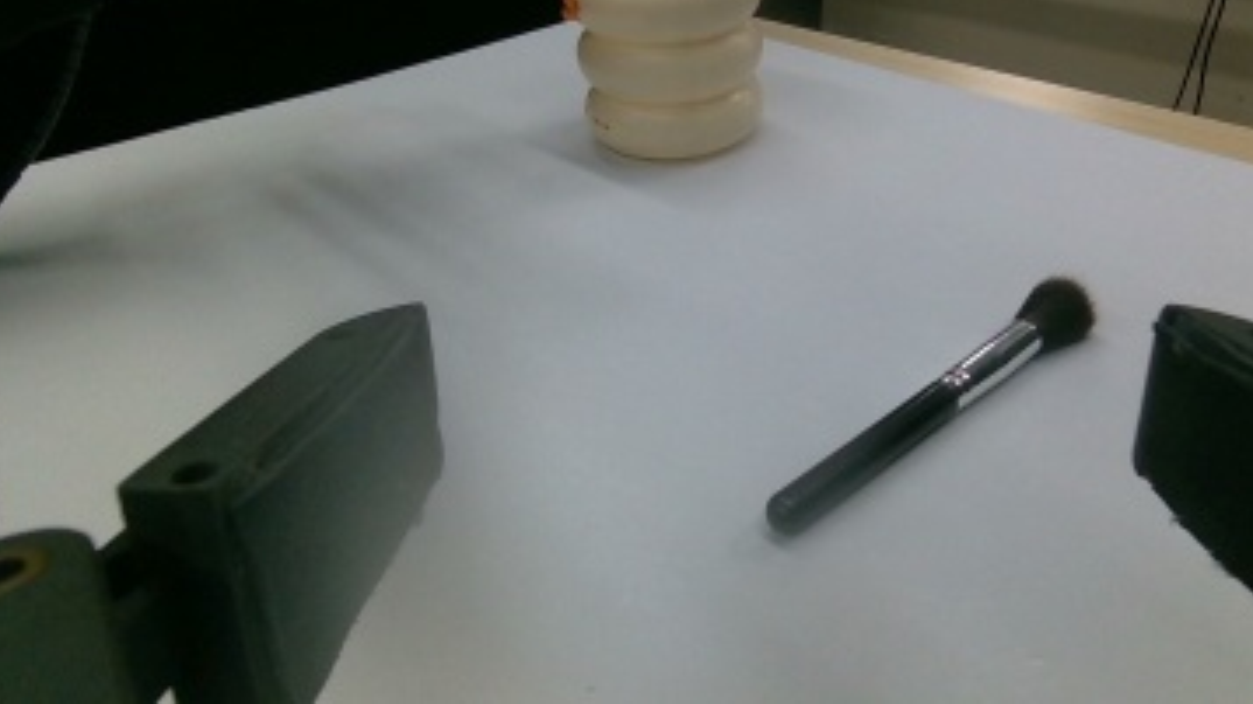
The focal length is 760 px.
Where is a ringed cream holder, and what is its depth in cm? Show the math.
Pixel: (673, 36)
Edge pixels: (579, 50), (761, 50)
Size in pixels = 761 - 579 = 182 px
True size ≈ 9.6 cm
Distance from the camera = focal length · true size / size in pixels = 760 · 9.6 / 182 = 40.1 cm
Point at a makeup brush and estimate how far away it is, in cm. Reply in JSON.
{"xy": [1051, 320], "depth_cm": 26.7}
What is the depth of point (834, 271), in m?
0.32
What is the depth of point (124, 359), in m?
0.30
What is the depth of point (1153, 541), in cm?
20.5
